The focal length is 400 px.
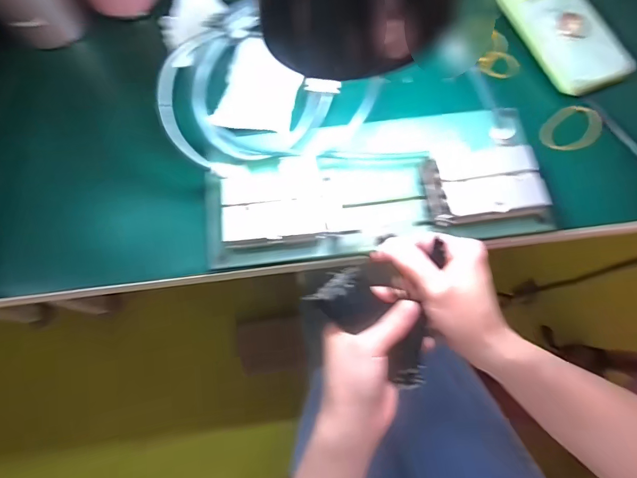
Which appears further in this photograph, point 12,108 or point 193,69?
point 12,108

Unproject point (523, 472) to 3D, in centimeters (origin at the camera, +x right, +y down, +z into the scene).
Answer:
(23.2, 26.4, 44.5)

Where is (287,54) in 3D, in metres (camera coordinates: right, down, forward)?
(-0.016, -0.097, 0.208)

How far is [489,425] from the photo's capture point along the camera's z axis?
18.67 inches

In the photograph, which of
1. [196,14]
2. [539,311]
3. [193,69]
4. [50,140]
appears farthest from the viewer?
[539,311]

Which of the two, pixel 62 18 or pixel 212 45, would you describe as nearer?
pixel 212 45

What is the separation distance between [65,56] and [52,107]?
0.06 metres

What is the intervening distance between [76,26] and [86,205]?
0.20 metres

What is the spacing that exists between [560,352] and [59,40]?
1.06m

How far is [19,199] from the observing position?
42.5cm

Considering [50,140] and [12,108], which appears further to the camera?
[50,140]

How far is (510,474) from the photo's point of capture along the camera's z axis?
44.9 cm

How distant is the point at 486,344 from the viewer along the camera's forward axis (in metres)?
0.28

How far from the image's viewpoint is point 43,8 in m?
0.38

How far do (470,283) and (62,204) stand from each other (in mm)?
459

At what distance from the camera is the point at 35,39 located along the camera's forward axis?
1.288 feet

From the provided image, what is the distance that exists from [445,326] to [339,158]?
0.513 ft

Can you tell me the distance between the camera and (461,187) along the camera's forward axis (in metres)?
0.31

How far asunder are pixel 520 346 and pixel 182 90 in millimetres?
320

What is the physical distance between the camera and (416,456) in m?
0.51

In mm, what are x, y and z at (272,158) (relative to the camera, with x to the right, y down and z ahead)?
(-38, -68, 334)

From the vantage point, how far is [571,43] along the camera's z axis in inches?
14.62

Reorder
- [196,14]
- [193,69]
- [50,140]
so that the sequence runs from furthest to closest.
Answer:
[50,140]
[196,14]
[193,69]
